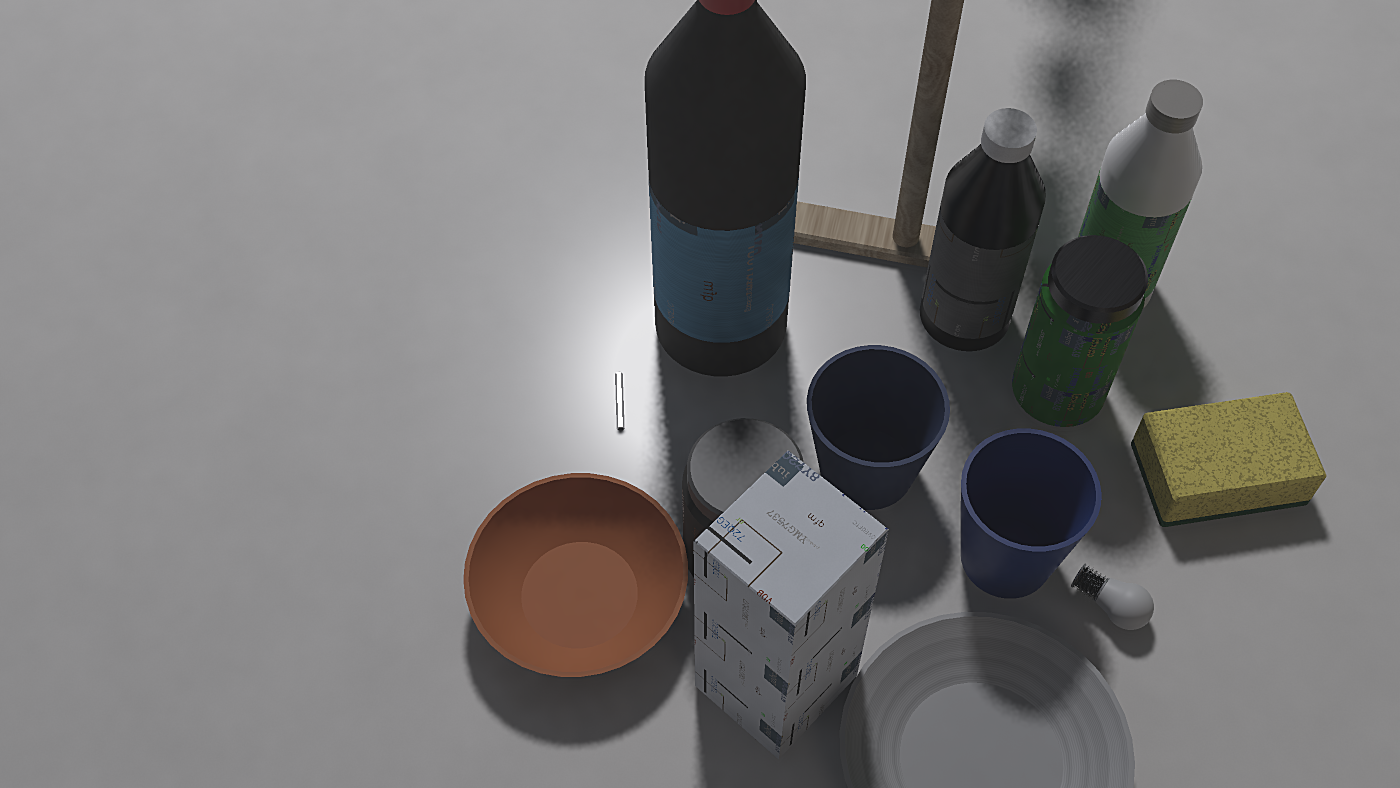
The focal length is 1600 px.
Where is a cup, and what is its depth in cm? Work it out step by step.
Position in the image: (1023, 509)
Edge pixels: (1029, 594), (1032, 429)
Apparent span = sqrt((1032 - 1029)^2 + (594 - 429)^2) = 165 px
Actual span: about 9.9 cm
Depth = focal length * actual span / apparent span = 1600 * 9.9 / 165 = 96.0 cm
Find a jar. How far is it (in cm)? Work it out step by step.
Position in the image: (1079, 330)
Edge pixels: (1032, 312), (1125, 349)
Apparent span = sqrt((1125 - 1032)^2 + (349 - 312)^2) = 100 px
Actual span: about 5.8 cm
Depth = focal length * actual span / apparent span = 1600 * 5.8 / 100 = 92.8 cm
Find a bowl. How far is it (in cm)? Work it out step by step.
Position in the image: (575, 574)
Edge pixels: (575, 473), (575, 676)
Apparent span = 676 - 473 = 203 px
Actual span: about 12.4 cm
Depth = focal length * actual span / apparent span = 1600 * 12.4 / 203 = 97.7 cm
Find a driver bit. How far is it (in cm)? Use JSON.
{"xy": [619, 401], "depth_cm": 102.9}
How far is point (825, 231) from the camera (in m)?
1.092
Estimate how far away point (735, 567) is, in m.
0.763
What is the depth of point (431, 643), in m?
0.946
